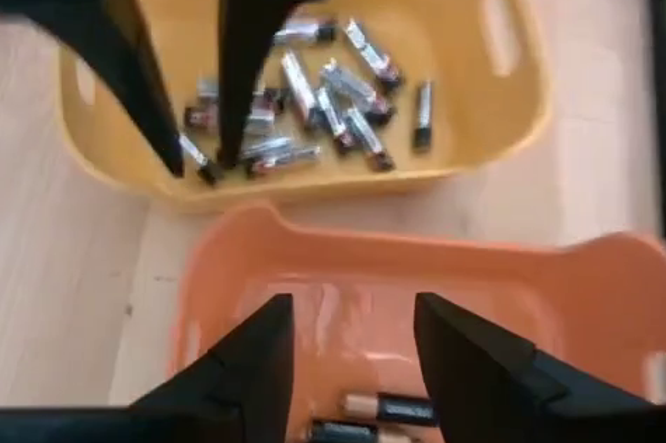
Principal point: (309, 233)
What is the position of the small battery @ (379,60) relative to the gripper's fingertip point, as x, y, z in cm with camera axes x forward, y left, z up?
(14.6, -2.7, 11.6)
